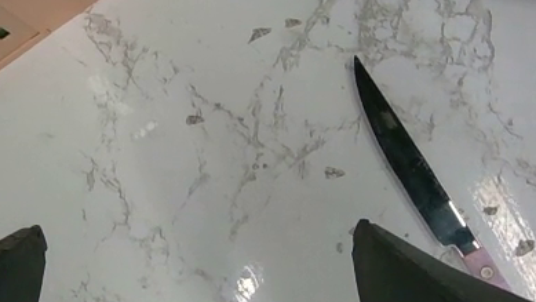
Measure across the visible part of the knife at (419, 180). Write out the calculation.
Physical span: about 1.7 cm
Opposite edges: (405, 190), (433, 172)
Apparent span = sqrt((433 - 405)^2 + (190 - 172)^2) = 33 px
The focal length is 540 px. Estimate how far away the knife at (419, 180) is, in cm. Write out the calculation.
Distance from the camera = focal length * physical span / apparent span = 540 * 1.7 / 33 = 27.8 cm
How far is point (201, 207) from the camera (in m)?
0.313
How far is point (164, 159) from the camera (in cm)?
32.0
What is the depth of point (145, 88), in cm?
32.6
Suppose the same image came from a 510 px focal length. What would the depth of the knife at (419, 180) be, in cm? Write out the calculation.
Distance from the camera = focal length * physical span / apparent span = 510 * 1.7 / 33 = 26.3 cm
